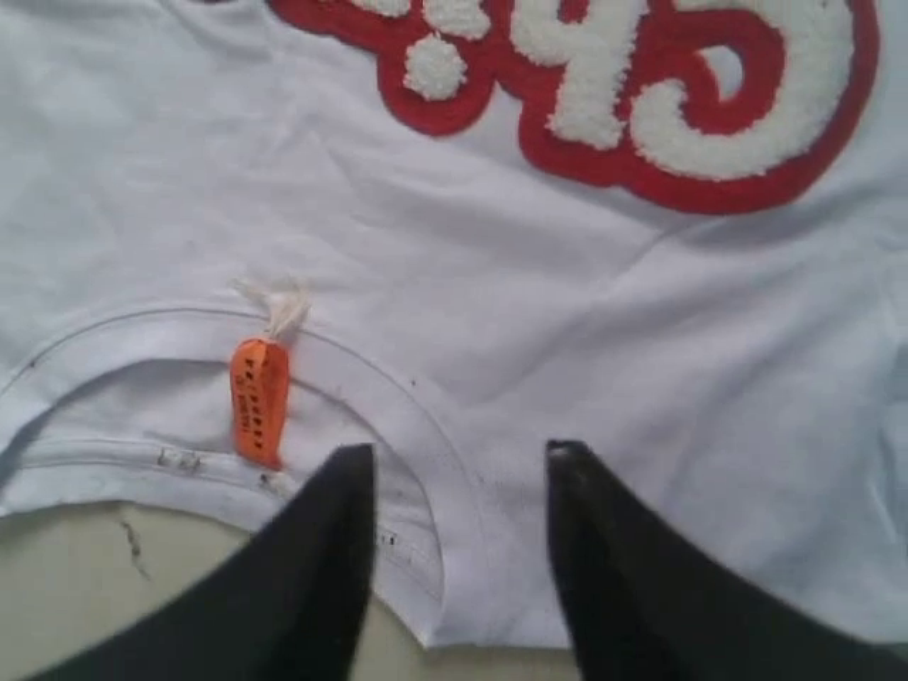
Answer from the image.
### Which way do you tap the orange tag near x=260, y=365, right or left in this view, to close the gap between it and the red logo?
(A) left
(B) right
(B)

### If this photo were flipped left to right, which half would the red logo appear in, right or left?
(A) right
(B) left
(B)

### Want the orange tag near x=260, y=365 farther from the image centre? Push it from which side, right or left?
(A) left
(B) right
(B)

### Which border of the image, right or left, is farther from the white T-shirt near x=685, y=305?
(A) left
(B) right
(A)

